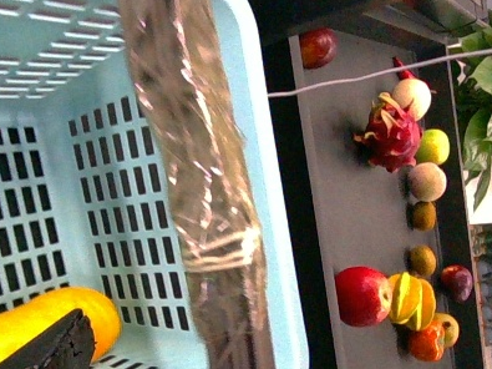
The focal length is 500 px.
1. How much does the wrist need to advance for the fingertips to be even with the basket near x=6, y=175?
28 cm.
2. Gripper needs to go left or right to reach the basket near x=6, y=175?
Left.
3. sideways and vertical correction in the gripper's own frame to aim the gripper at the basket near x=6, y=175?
19 cm to the left, then 8 cm down.
